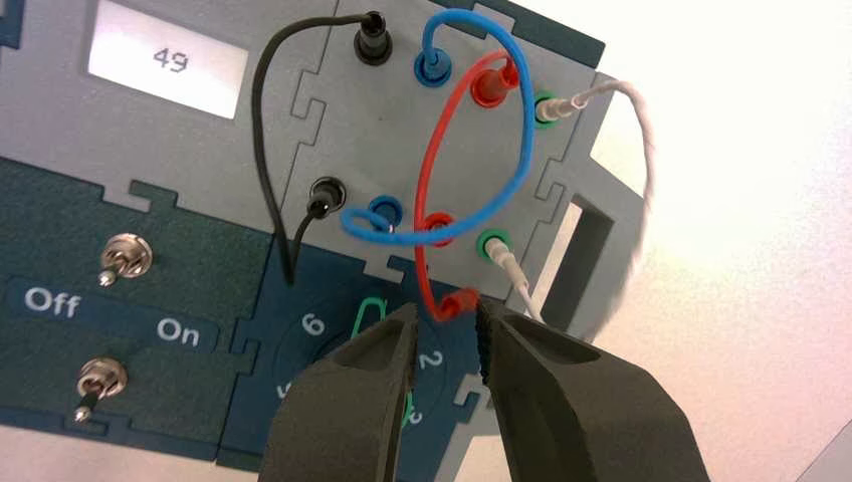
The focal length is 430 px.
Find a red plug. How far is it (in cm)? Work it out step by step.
Pixel: (492, 84)
Endpoints: (487, 69), (503, 101)
Span in the image = sqrt((503 - 487)^2 + (101 - 69)^2) = 36 px
Real span ≈ 1.3 cm
Distance from the camera = focal length * real span / span in the image = 430 * 1.3 / 36 = 15.5 cm
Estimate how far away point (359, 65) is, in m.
0.15
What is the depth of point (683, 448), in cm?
7.1
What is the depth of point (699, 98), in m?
0.26
